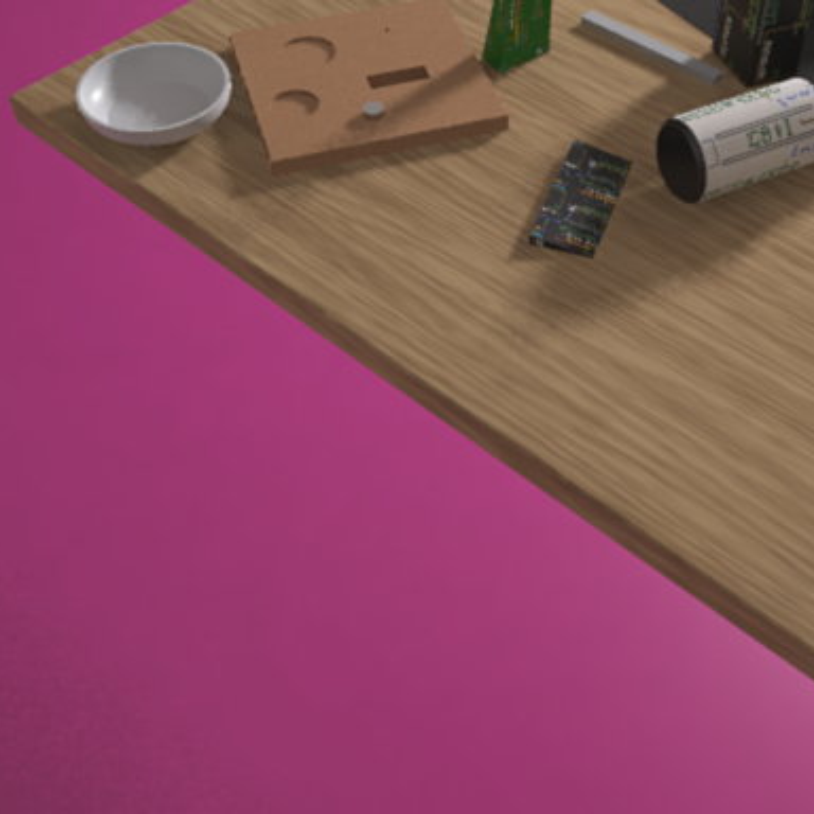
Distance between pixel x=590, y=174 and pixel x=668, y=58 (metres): 0.174 m
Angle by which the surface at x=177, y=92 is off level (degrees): 1 degree
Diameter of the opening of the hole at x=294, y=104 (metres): 0.041 m
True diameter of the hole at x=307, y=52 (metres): 0.048 m
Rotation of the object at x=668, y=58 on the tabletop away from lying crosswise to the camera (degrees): 44 degrees
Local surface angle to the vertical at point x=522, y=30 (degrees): 0 degrees
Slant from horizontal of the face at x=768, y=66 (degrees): 90 degrees
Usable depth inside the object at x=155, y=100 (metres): 0.025 m
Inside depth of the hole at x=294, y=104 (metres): 0.005 m
